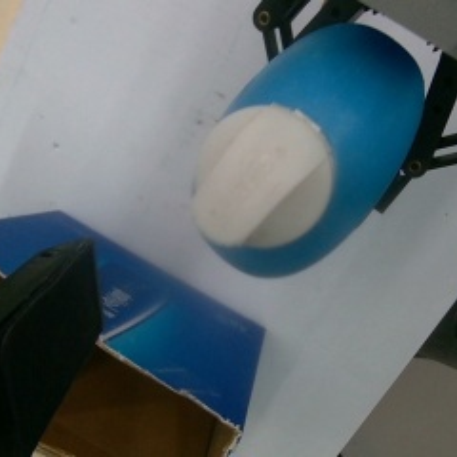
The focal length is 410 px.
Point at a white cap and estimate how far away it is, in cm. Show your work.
Location: (265, 170)
Endpoints: (262, 107), (262, 246)
Apparent size = 246 - 107 = 139 px
Real size ≈ 3.1 cm
Distance from the camera = focal length * real size / apparent size = 410 * 3.1 / 139 = 9.1 cm
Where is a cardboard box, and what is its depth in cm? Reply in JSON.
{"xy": [124, 412], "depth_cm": 35.0}
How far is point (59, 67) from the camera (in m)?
0.40
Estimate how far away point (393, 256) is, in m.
0.39
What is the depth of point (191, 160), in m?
0.40
